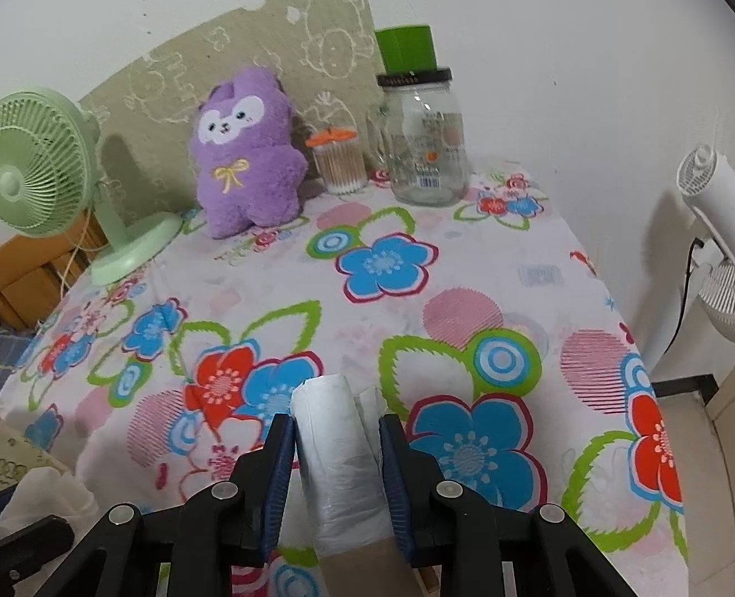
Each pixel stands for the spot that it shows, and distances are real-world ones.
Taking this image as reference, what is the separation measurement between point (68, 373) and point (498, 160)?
0.586m

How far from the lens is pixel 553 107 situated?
37.1cm

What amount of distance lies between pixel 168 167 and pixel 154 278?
0.769ft

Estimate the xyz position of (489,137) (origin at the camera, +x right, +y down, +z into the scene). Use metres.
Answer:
(0.171, -0.225, 0.418)

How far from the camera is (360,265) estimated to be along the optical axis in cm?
28.6

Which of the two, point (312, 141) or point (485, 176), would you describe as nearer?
point (312, 141)

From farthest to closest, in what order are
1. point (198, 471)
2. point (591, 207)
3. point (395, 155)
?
1. point (591, 207)
2. point (395, 155)
3. point (198, 471)

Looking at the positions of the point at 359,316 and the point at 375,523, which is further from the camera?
the point at 359,316

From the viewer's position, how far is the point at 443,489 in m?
0.074

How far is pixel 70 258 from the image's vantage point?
0.552m

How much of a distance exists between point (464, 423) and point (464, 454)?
0.69 inches

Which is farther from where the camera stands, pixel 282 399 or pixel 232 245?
pixel 232 245

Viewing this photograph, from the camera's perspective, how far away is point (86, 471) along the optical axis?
165 mm

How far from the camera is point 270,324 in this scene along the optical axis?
0.250 m

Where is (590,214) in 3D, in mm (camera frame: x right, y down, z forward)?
(364, -146, 465)

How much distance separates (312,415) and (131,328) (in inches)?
11.09

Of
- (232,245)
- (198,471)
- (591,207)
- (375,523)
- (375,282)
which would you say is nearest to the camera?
(375,523)

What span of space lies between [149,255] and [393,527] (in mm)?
465

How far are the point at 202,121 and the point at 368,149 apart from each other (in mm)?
217

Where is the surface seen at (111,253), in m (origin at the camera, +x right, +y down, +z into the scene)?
(-0.386, -0.082, 0.417)

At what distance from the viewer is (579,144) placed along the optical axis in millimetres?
396

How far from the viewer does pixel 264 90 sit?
0.348 meters

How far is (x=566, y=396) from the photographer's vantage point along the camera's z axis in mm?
164
